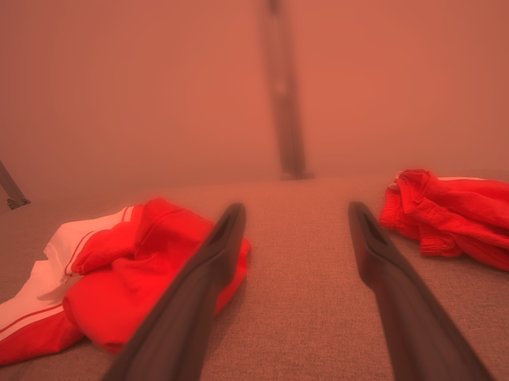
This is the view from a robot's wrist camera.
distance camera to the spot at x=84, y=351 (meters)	0.22
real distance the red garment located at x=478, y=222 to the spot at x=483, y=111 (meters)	0.53
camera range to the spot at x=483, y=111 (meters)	0.55
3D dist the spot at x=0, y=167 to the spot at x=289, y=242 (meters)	1.01
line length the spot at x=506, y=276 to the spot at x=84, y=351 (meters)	0.36
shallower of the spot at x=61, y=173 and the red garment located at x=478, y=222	red garment located at x=478, y=222
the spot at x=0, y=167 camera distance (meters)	0.86
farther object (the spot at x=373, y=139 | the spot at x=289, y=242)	spot at x=373, y=139
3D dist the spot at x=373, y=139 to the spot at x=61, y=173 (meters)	0.91
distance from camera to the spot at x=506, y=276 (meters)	0.20
